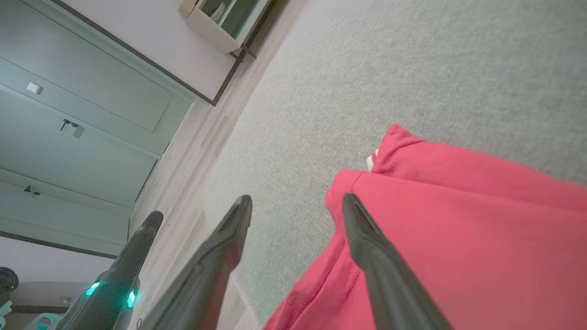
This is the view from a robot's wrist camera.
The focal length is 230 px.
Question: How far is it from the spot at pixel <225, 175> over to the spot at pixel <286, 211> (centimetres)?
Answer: Close to 23.3 centimetres.

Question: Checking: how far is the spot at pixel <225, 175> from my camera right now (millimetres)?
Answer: 439 millimetres or so.

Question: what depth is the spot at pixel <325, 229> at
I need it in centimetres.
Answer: 19.6 centimetres, roughly.

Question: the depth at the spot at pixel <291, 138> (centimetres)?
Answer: Approximately 29.3 centimetres.

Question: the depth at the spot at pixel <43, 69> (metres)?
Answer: The spot at pixel <43, 69> sits about 2.018 metres away.

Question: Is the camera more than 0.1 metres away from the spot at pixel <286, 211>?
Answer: Yes

